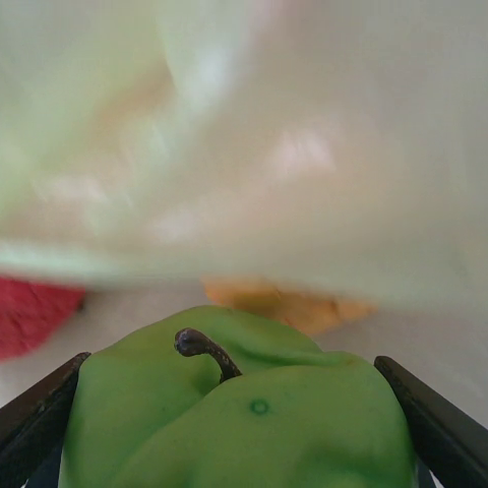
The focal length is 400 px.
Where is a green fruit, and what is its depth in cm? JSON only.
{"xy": [311, 417], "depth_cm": 6.7}
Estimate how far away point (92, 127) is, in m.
0.19
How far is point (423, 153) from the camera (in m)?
0.15
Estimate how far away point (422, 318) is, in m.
0.14
